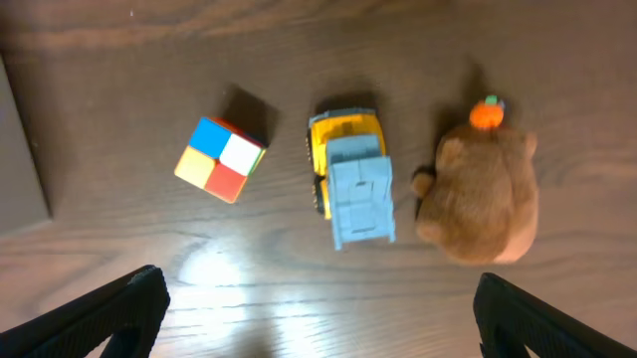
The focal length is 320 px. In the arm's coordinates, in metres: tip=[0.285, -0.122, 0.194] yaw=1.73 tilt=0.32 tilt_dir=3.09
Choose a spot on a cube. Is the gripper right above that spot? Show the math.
Cube: at (222, 155)
Spot straight below the gripper: (301, 190)
Offset right in the picture ≈ -0.060 m
Offset up in the picture ≈ 0.035 m
Picture right, in the arm's axes = (cos(yaw), sin(yaw)) = (cos(1.73), sin(1.73)) = (-0.159, 0.987)
Picture up, in the arm's axes = (-sin(yaw), cos(yaw)) = (-0.987, -0.159)
Move = offset right × picture right + offset up × picture up = -0.060 × (-0.159, 0.987) + 0.035 × (-0.987, -0.159) = (-0.025, -0.065) m
Goal = tip + move = (0.285, -0.122) + (-0.025, -0.065) = (0.260, -0.187) m
Length of the move = √((-0.025)² + (-0.065)²) = 0.070 m
Lined up (within 0.02 m)? 0.070 ≥ 0.02, so no
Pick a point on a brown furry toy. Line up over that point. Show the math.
Brown furry toy: at (476, 219)
Spot straight below the gripper: (301, 190)
Offset right in the picture ≈ 0.131 m
Offset up in the picture ≈ -0.013 m
Picture right, in the arm's axes = (cos(yaw), sin(yaw)) = (cos(1.73), sin(1.73)) = (-0.159, 0.987)
Picture up, in the arm's axes = (-sin(yaw), cos(yaw)) = (-0.987, -0.159)
Move = offset right × picture right + offset up × picture up = 0.131 × (-0.159, 0.987) + (-0.013) × (-0.987, -0.159) = (-0.008, 0.131) m
Goal = tip + move = (0.285, -0.122) + (-0.008, 0.131) = (0.277, 0.009) m
Length of the move = √((-0.008)² + 0.131²) = 0.131 m
Already lined up (within 0.02 m)? 0.131 ≥ 0.02, so no
